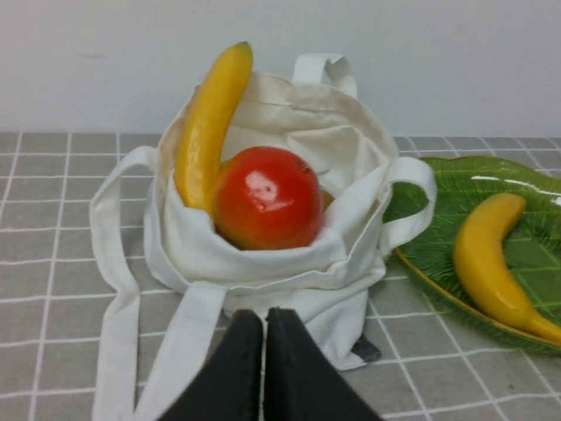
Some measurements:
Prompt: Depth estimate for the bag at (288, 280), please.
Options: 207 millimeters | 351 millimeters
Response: 351 millimeters

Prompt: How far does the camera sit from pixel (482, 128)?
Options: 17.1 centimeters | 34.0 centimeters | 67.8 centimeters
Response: 67.8 centimeters

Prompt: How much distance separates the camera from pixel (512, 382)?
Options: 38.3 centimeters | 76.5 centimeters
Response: 38.3 centimeters

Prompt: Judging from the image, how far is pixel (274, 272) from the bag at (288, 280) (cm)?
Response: 1.3 centimeters

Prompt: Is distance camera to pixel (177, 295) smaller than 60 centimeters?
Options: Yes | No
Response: Yes

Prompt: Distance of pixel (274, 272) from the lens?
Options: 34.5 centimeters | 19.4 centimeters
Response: 34.5 centimeters

